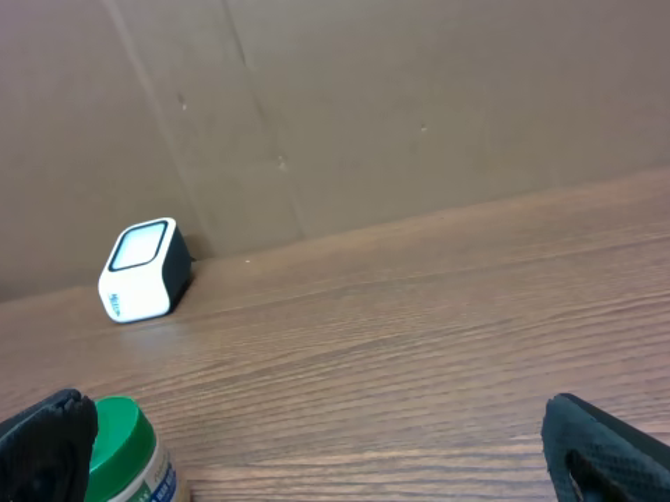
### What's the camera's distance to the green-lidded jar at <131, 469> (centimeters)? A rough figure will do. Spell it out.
twenty-five centimetres

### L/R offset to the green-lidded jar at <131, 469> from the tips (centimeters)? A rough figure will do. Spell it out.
eleven centimetres to the left

